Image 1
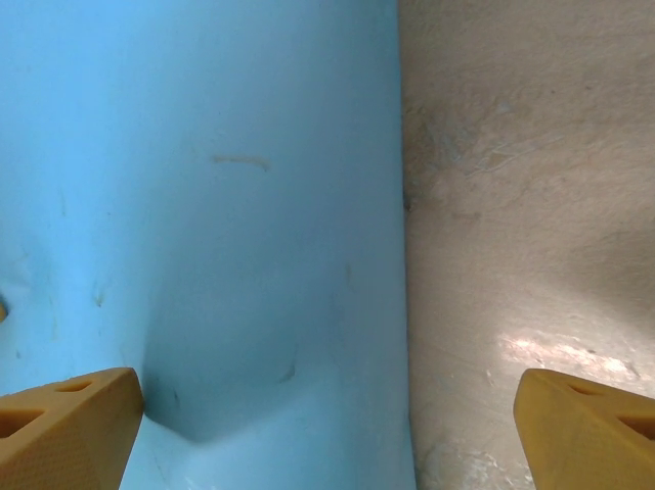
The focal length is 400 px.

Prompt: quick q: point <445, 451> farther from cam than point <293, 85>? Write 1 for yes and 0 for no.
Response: 1

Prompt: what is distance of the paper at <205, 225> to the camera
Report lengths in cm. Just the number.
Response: 9

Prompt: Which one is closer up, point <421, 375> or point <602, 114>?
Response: point <602, 114>

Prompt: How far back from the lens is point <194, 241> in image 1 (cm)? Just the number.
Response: 9

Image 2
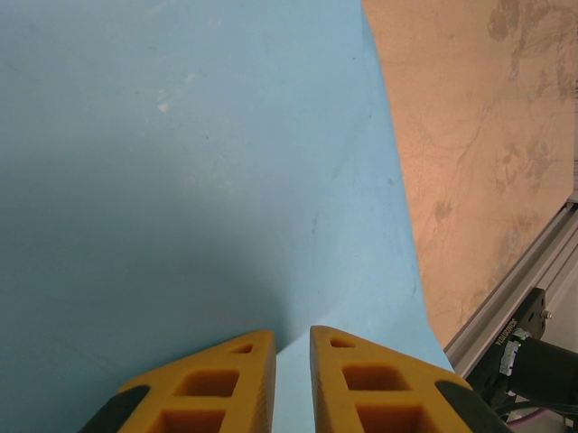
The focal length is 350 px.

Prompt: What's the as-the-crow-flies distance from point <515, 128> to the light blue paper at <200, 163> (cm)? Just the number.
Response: 36

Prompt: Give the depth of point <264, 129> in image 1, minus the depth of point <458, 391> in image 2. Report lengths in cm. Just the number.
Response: 2

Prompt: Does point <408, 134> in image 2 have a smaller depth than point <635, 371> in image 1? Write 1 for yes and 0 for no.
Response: 0

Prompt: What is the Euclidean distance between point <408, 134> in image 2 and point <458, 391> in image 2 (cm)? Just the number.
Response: 20

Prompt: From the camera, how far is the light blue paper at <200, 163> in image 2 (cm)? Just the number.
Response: 7

